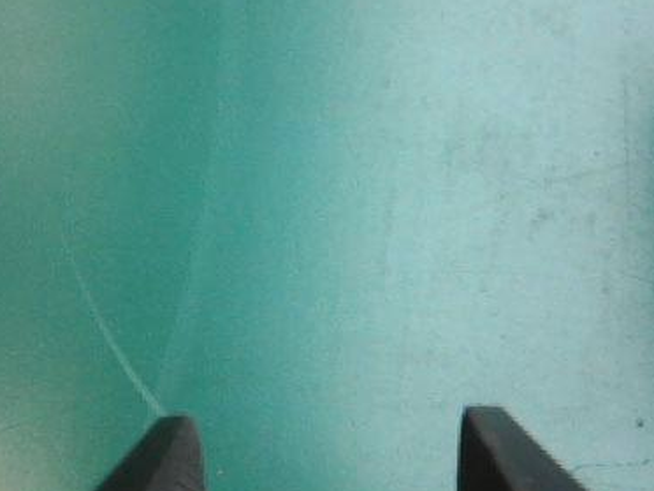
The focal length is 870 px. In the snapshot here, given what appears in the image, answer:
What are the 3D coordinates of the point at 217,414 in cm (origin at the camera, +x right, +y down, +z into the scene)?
(-3.8, 5.9, 30.2)

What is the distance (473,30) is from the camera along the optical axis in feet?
1.14

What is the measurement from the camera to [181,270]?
316 mm

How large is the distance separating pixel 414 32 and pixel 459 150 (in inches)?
2.07

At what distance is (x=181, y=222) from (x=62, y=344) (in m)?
0.06

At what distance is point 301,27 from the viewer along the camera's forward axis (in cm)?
34.5

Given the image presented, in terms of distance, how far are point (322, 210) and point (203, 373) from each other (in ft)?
0.24

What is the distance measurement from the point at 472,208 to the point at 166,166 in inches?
4.57

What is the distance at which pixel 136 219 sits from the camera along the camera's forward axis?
0.32m

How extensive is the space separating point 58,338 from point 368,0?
0.18 m

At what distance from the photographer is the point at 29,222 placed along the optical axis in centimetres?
32.0

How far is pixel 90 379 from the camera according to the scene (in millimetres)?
304

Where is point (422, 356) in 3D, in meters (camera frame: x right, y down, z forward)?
(0.034, 0.040, 0.310)

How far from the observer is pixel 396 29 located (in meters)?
0.35

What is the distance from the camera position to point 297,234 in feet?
1.05

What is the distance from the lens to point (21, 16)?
34.3 cm

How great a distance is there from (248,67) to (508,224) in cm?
11.7

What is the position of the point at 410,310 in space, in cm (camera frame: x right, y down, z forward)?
(3.0, 2.4, 31.4)
